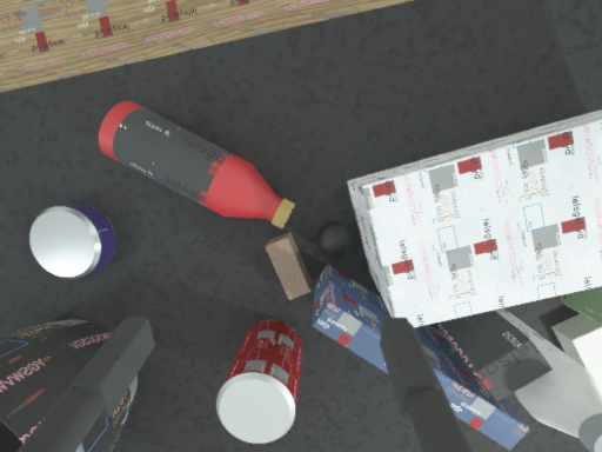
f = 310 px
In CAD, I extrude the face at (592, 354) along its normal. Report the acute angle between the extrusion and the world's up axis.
0 deg
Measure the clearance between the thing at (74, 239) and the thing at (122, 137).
7 cm
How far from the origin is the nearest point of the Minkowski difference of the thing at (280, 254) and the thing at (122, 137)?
1 cm
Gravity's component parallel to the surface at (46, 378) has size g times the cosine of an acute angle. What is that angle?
4 deg
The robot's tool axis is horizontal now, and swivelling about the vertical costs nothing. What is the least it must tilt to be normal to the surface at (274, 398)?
90 deg
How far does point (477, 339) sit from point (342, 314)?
12 cm
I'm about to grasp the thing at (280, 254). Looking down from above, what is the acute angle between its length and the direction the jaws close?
68 deg
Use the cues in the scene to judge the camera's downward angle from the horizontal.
80 deg
